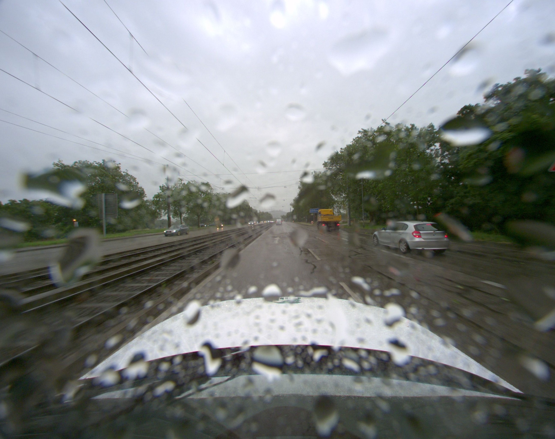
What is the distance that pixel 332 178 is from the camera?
43.6m

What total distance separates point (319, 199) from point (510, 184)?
2029 inches

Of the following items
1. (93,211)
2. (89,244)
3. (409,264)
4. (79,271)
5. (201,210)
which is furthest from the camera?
(201,210)

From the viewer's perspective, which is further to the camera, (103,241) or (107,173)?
(107,173)

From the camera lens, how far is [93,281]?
18.8 ft

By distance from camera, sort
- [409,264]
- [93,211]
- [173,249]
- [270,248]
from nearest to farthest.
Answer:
[409,264], [270,248], [173,249], [93,211]

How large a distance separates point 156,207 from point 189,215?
8.31 metres

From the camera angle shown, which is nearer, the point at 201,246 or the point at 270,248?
the point at 270,248

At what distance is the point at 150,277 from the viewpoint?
653 cm

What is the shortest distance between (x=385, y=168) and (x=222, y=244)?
18606mm

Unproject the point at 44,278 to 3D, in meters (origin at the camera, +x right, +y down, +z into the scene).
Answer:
(-7.58, 1.92, 6.65)

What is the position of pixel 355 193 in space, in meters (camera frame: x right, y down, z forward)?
(12.07, -3.95, 33.65)

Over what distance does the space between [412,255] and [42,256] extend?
1999cm

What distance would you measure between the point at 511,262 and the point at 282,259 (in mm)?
7694

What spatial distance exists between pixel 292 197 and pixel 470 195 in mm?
43262

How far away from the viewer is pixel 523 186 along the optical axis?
9740 millimetres

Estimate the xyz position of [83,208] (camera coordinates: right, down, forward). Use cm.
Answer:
(-3781, -192, 3971)

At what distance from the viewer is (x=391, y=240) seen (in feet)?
33.0

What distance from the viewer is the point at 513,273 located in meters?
5.55

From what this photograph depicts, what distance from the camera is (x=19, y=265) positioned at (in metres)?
9.22

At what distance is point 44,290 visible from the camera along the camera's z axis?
5.35 m

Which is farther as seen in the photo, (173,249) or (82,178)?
(82,178)

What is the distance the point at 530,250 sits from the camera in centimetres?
764
